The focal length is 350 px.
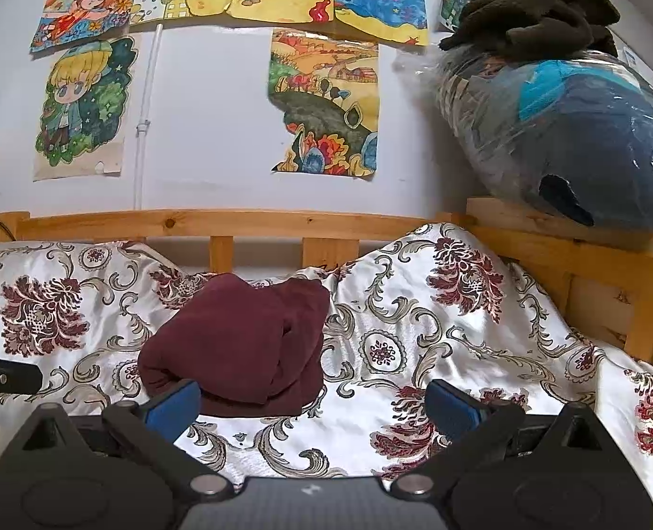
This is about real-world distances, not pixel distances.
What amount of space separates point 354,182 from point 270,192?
0.193m

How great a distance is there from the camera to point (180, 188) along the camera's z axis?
71.8cm

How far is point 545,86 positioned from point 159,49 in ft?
2.638

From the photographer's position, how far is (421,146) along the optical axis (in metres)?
0.820

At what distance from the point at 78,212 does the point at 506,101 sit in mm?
913

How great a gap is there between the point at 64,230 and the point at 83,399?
473 millimetres

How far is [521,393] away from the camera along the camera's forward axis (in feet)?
0.989

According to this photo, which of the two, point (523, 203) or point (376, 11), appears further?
point (376, 11)

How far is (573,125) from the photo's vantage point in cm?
37.5

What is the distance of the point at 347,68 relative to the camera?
2.473ft

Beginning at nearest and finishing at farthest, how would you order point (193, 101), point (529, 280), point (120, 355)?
point (120, 355) → point (529, 280) → point (193, 101)

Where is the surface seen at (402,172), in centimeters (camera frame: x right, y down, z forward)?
(18.4, -22.7, 82.0)

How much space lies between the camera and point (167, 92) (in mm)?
678

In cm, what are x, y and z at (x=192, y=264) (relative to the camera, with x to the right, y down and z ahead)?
(-28.0, -0.5, 70.3)

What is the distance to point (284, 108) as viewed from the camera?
74.1cm

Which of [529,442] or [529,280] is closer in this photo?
[529,442]

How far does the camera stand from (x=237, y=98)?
71.6cm

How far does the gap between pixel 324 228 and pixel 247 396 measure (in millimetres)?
448

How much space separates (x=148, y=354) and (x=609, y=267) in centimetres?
61.5

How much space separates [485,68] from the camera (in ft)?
1.839

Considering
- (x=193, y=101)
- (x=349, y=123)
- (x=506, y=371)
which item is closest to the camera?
(x=506, y=371)

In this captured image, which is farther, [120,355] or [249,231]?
[249,231]

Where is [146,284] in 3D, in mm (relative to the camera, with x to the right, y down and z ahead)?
(-329, 31, 586)
